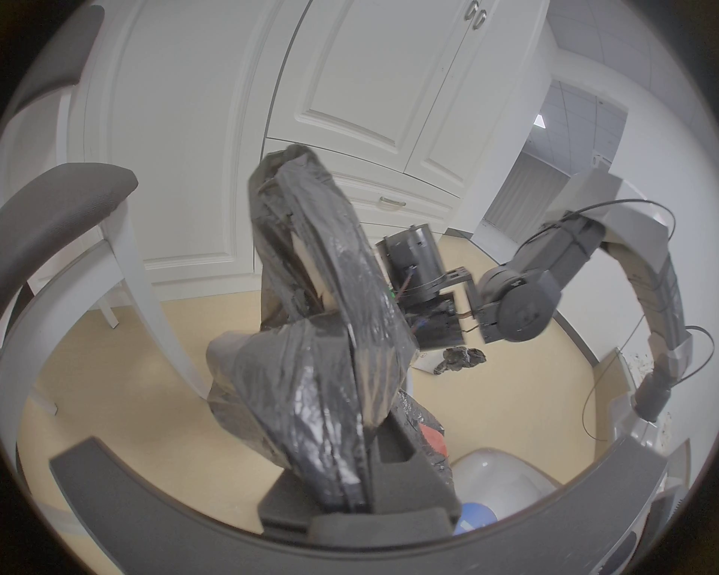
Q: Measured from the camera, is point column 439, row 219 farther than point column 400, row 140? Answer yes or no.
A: yes
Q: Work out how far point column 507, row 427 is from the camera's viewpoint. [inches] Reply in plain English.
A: 18.8 inches or so.
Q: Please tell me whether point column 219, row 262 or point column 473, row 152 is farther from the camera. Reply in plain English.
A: Point column 473, row 152 is further.
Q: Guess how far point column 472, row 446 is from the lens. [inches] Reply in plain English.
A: I'd estimate 16.1 inches.
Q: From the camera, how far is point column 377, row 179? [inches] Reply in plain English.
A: Looks like 20.2 inches.
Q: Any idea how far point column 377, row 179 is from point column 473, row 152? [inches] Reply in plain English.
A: ~17.8 inches
